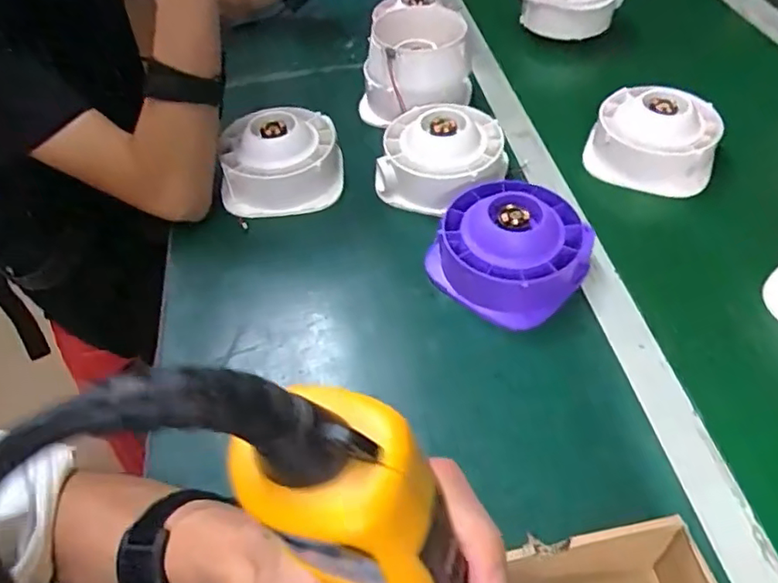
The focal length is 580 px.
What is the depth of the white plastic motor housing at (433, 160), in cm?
62.4
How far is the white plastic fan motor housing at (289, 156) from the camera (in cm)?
63.8
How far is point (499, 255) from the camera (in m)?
0.501
